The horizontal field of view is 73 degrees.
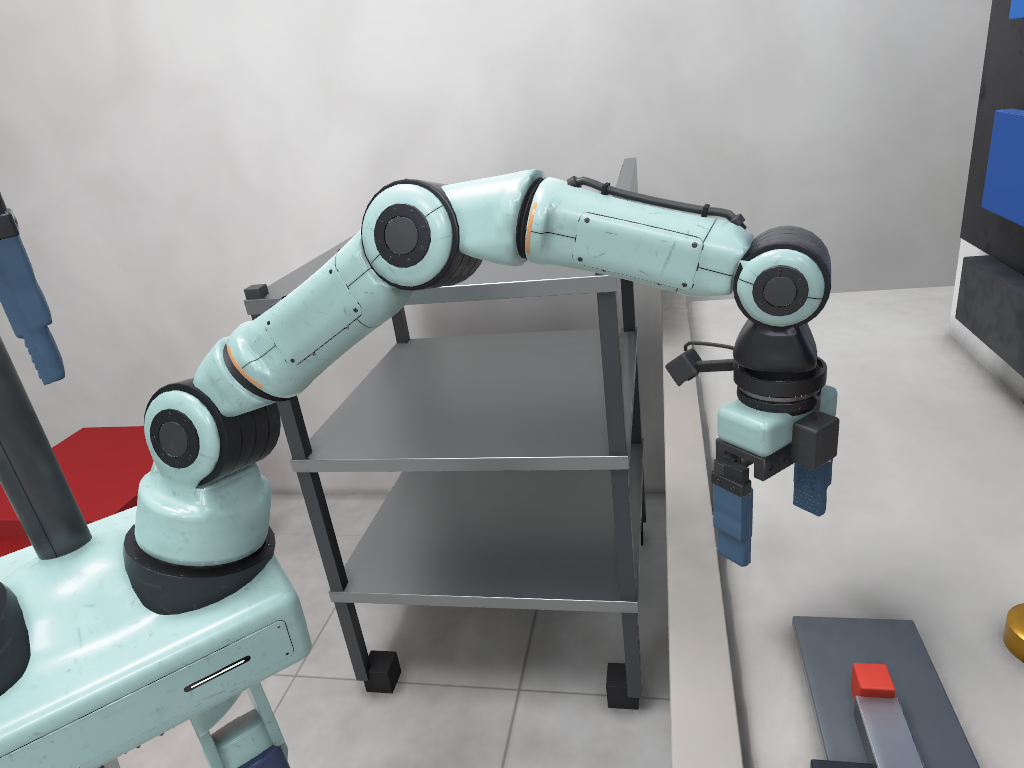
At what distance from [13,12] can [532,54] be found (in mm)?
1576

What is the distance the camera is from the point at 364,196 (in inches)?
83.48

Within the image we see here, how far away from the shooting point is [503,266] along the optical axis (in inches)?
51.38

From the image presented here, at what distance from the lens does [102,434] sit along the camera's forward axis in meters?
2.081

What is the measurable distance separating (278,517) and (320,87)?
1.468 metres

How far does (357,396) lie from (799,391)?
133.6 centimetres

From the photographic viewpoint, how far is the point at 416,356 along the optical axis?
6.320 ft

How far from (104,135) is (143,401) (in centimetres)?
95.2

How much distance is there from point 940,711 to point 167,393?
728 mm

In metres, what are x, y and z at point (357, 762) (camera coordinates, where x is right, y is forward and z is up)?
(-0.346, 1.559, -0.847)

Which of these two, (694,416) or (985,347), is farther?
(985,347)

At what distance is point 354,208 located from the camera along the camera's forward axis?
2.142 meters

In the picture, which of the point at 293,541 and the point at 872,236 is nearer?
the point at 872,236

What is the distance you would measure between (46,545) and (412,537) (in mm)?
1074

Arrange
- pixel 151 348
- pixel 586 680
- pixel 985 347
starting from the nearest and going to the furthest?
pixel 985 347 → pixel 586 680 → pixel 151 348

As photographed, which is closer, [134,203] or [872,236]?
[872,236]

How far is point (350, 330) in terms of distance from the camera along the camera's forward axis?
639mm

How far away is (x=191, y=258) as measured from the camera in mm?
2321

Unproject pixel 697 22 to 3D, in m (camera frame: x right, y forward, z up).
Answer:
(0.471, 1.766, 0.917)

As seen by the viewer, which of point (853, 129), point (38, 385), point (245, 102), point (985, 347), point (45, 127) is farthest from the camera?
point (38, 385)

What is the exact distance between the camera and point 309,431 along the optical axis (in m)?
2.530

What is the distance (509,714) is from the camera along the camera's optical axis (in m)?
1.626

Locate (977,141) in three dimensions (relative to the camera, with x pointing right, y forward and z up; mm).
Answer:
(649, 971, 338)
